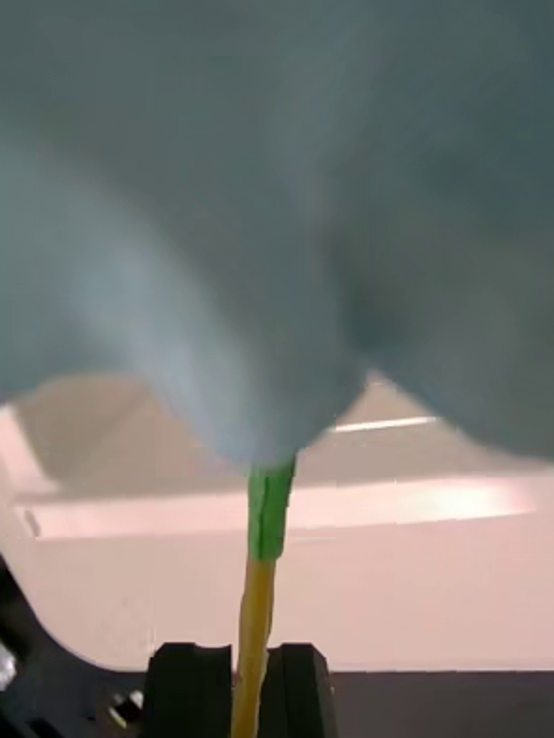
**Question:** the depth at pixel 44,648 in millimetres? A rough figure will do. Leave out the unit.
**Answer:** 1525

**Question:** Looking at this photo, what's the depth of pixel 29,680 in millimetres? A rough figure will do. Leave out the unit.
**Answer:** 1590

**Question:** Pixel 6,626 — depth in millimetres? A rough figure will do. Leave out the unit.
**Answer:** 1530

**Question:** Which is nearest the camera out of pixel 507,584 and pixel 79,519?
**Answer:** pixel 79,519

